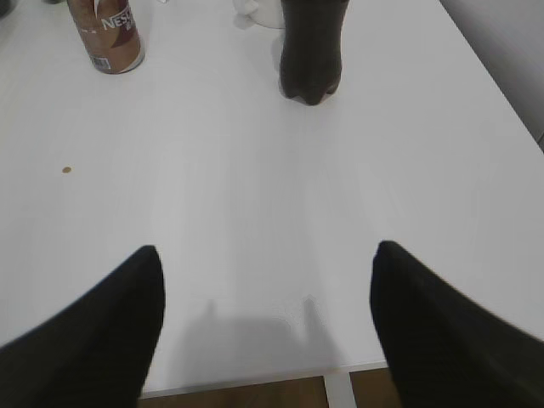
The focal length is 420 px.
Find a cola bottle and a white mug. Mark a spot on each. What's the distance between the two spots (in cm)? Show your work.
Cola bottle: at (310, 65), depth ≈ 37.7 cm
White mug: at (265, 12), depth ≈ 48.3 cm
Offset in the image plane ≈ 10.2 cm
Depth offset = 48.3 - 37.7 = 10.6 cm
Straight-line distance = sqrt(offset in the image plane^2 + depth offset^2) = sqrt(10.2^2 + 10.6^2) = 14.7 cm
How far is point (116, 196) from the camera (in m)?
0.351
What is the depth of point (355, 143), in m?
0.382
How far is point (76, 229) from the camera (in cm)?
33.3
